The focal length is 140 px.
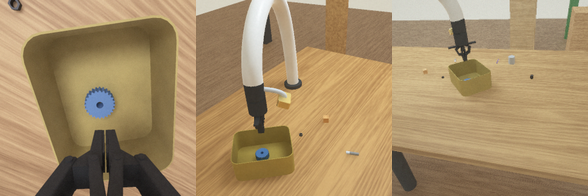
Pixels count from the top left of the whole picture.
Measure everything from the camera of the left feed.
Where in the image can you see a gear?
(99,107)

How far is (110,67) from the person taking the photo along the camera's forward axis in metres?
0.222

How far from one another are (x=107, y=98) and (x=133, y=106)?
5.7 centimetres

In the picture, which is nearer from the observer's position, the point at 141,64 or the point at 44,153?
the point at 141,64

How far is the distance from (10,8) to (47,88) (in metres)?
0.117

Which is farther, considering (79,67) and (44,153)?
(44,153)

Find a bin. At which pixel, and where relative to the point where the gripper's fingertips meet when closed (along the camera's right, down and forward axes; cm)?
(114, 67), offset (1.9, -8.2, 9.8)

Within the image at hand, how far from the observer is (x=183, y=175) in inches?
12.27

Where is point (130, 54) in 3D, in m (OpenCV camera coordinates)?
(0.050, -0.067, 0.215)

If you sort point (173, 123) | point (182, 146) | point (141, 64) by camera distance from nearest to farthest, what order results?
point (173, 123) → point (141, 64) → point (182, 146)

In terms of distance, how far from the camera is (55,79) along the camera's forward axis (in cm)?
22.7

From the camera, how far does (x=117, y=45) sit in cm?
21.0

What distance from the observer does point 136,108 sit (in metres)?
0.247

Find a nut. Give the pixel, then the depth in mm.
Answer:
(11, 6), 191 mm

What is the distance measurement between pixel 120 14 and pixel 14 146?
289 mm

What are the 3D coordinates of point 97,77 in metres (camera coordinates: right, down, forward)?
(0.000, -0.033, 0.228)

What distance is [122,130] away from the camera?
0.263 m

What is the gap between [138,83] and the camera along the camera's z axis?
0.231 metres

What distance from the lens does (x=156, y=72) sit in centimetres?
20.0

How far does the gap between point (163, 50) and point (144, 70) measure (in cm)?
5.7
